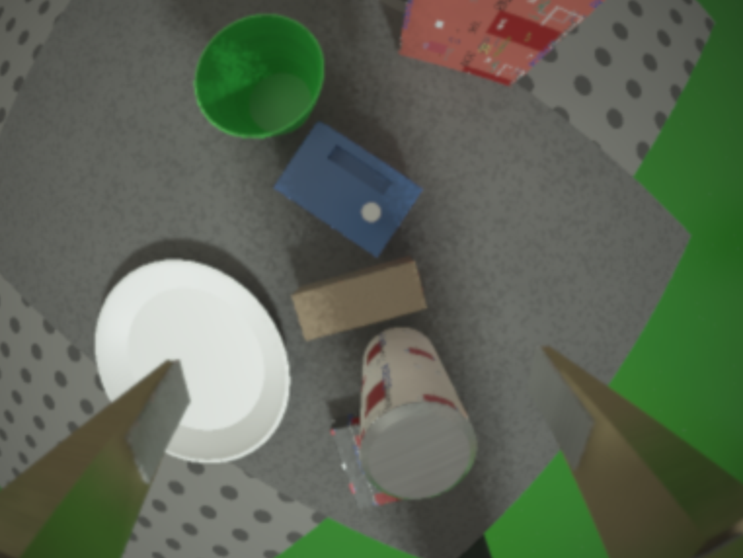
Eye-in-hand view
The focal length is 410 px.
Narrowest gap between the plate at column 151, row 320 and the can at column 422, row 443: 5 cm
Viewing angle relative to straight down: 8 deg
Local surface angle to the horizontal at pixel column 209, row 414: 0 deg
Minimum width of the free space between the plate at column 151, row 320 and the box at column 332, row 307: 2 cm
